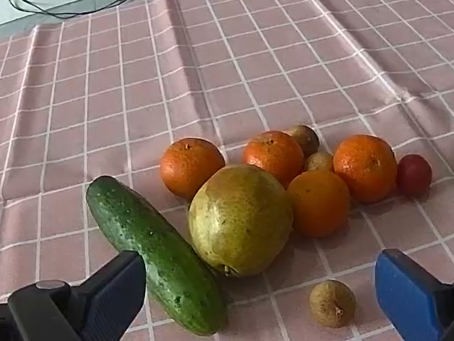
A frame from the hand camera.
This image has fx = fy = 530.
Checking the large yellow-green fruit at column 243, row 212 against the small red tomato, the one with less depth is the large yellow-green fruit.
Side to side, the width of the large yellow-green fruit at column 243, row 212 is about 6.1 cm.
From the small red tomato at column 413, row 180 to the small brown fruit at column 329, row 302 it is 11.4 cm.
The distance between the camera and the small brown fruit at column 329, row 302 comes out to 28.8 cm.
